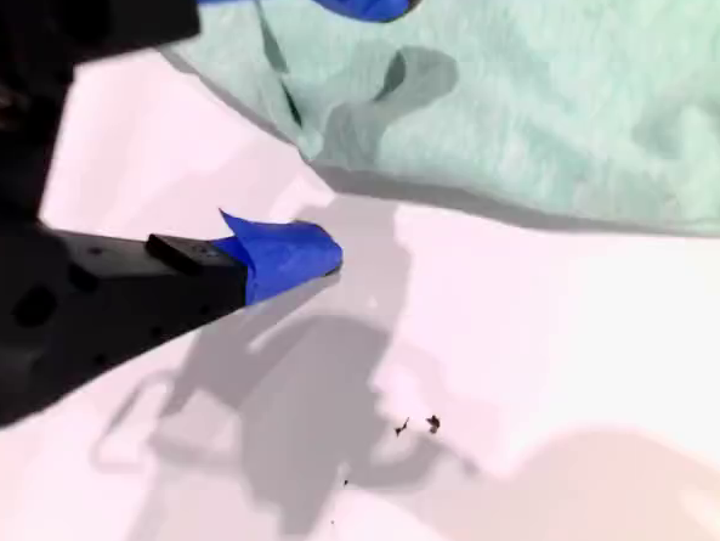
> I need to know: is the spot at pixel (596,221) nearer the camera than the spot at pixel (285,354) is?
yep
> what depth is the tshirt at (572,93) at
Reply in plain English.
The distance between the camera and the tshirt at (572,93) comes out to 7.4cm.
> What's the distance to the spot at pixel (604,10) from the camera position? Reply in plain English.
The distance between the camera and the spot at pixel (604,10) comes out to 7.2cm.
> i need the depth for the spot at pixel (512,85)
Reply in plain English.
The distance between the lens and the spot at pixel (512,85) is 7.8cm.
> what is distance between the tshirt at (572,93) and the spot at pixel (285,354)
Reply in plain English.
Taking depth into account, the tshirt at (572,93) and the spot at pixel (285,354) are 7.3cm apart.
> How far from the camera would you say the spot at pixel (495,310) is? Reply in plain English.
The camera depth at the spot at pixel (495,310) is 7.9cm.
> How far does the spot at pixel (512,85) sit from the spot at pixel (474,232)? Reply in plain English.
From the spot at pixel (474,232) to the spot at pixel (512,85) it is 2.5cm.
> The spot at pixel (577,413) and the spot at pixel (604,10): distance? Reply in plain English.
The spot at pixel (577,413) and the spot at pixel (604,10) are 6.0cm apart.
